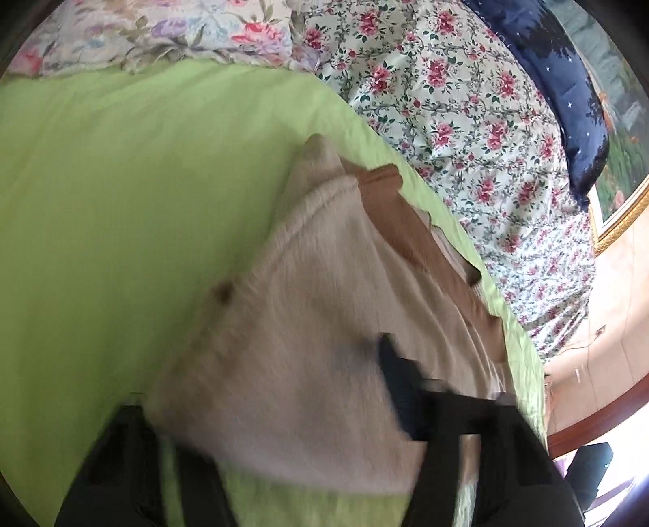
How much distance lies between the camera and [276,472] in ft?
0.241

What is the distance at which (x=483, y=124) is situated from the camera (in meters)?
0.294

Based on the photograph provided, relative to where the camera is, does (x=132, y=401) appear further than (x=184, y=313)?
No

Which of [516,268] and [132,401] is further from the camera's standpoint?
[516,268]

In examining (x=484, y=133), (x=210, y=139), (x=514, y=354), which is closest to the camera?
(x=210, y=139)

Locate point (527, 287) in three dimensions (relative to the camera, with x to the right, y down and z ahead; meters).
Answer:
(0.558, 0.042, 0.500)

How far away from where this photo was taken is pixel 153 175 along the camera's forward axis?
114mm

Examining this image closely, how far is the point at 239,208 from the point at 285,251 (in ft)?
0.176

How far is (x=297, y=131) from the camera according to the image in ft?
0.735

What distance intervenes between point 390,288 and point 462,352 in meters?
0.097

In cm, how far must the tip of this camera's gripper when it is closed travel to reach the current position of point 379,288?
5.1

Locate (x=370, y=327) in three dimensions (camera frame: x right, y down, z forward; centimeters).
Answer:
(2.7, 3.0, 13.1)

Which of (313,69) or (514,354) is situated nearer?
(313,69)

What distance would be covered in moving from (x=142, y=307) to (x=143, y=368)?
0.026 m

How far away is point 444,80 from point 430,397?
1.401ft

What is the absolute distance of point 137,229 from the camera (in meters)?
0.097

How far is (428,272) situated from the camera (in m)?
0.223

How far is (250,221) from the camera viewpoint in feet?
0.488

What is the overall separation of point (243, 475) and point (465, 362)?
0.193m

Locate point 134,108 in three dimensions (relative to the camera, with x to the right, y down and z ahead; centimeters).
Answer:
(-13.9, -12.2, 11.7)

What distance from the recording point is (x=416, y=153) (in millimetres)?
388

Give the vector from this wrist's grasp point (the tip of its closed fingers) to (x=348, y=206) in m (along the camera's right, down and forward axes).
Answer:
(0.021, -0.081, 0.041)

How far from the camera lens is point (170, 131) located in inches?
5.26

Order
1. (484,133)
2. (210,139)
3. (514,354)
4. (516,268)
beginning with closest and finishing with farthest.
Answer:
(210,139), (484,133), (514,354), (516,268)

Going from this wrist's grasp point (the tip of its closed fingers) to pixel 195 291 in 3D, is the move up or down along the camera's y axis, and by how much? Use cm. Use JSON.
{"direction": "up", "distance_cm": 2.6}

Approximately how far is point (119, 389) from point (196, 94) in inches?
8.92

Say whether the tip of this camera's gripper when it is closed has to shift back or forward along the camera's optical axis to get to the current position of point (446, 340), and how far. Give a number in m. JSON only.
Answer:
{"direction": "forward", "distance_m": 0.044}
